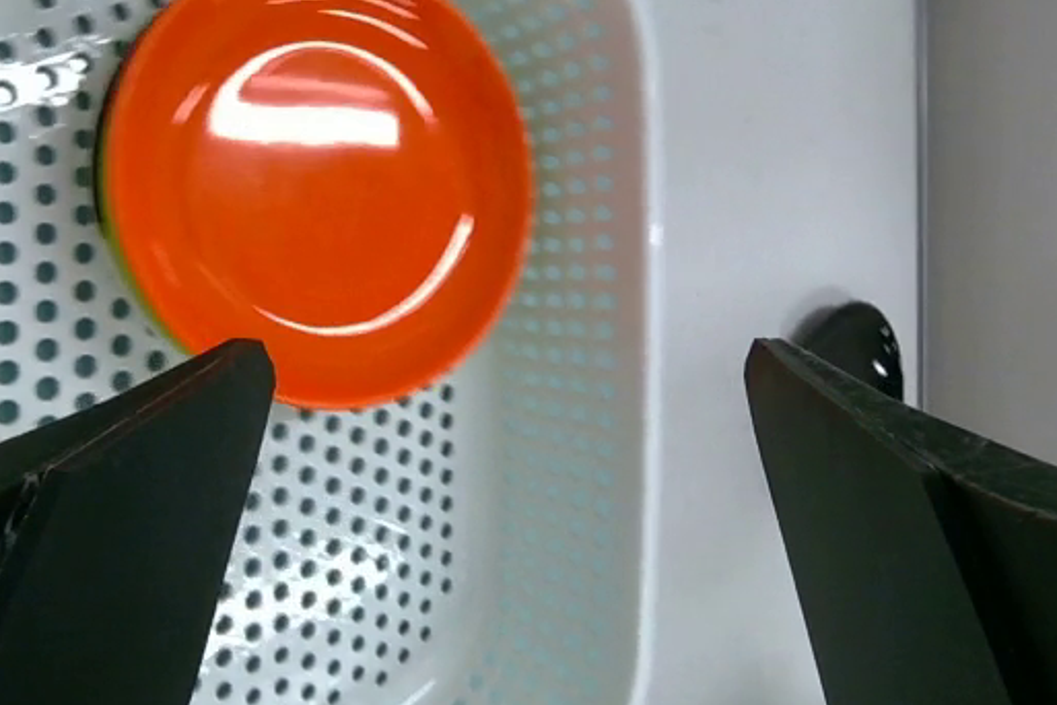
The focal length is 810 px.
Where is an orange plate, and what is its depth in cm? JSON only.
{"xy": [318, 168], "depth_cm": 26.7}
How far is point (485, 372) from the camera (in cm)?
35.6
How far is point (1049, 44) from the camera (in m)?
0.630
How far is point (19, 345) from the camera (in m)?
0.239
